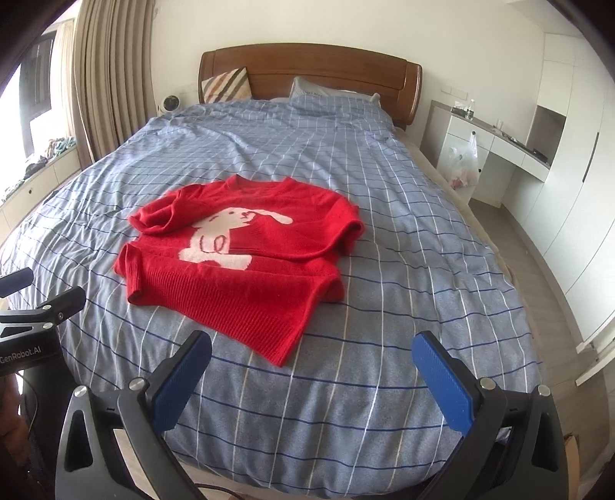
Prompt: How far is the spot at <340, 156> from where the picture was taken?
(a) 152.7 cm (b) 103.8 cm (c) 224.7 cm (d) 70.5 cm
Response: d

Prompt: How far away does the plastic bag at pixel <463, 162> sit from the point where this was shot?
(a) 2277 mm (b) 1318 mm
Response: b

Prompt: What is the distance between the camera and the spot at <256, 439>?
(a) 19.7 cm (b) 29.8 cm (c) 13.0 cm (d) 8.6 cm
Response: a

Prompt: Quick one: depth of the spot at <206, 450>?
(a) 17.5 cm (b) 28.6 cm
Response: a

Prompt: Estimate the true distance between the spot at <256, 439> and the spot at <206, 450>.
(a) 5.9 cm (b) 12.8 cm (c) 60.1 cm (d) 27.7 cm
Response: a

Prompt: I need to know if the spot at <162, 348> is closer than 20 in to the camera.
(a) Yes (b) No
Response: a

